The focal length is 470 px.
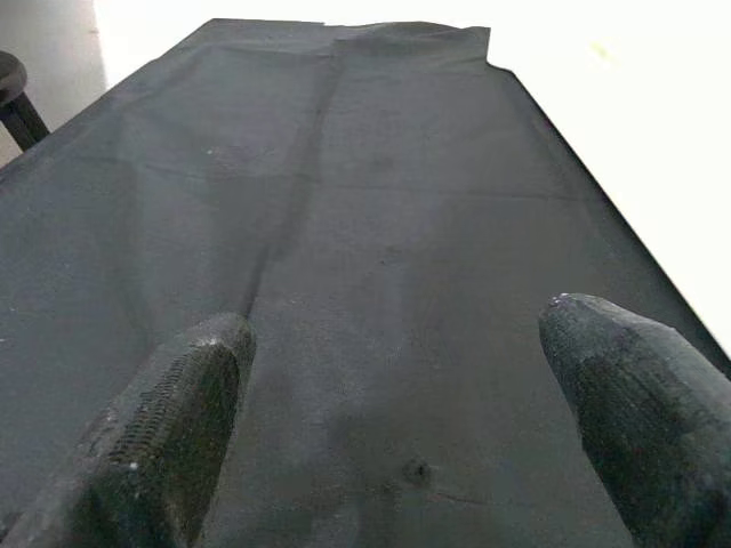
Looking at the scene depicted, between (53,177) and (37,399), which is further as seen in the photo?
(53,177)

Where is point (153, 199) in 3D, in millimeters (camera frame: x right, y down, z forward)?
(-142, -47, 299)

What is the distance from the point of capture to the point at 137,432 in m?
0.062

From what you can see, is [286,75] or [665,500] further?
[286,75]

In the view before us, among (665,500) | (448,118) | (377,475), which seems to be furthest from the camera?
(448,118)

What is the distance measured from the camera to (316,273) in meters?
0.255

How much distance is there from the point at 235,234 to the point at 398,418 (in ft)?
0.492

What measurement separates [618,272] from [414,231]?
4.65 inches

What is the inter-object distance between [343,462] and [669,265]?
211 millimetres

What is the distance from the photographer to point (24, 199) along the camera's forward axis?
0.968 feet

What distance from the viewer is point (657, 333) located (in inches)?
2.93

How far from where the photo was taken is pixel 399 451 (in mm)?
179

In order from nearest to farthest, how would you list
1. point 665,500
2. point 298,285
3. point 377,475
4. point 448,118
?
point 665,500, point 377,475, point 298,285, point 448,118

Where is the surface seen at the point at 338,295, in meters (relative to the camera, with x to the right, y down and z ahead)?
(-0.017, 0.012, 0.243)

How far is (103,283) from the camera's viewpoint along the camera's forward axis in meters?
0.241

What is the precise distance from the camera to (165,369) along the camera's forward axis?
7.4 centimetres

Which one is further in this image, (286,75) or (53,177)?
(286,75)

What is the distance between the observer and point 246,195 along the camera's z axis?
0.307 meters

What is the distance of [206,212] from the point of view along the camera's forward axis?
291 millimetres

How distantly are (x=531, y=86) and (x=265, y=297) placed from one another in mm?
352

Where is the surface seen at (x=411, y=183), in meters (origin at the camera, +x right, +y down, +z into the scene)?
(0.028, -0.062, 0.326)

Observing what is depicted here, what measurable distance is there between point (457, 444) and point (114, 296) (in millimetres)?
182

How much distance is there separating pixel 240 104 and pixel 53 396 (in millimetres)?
306
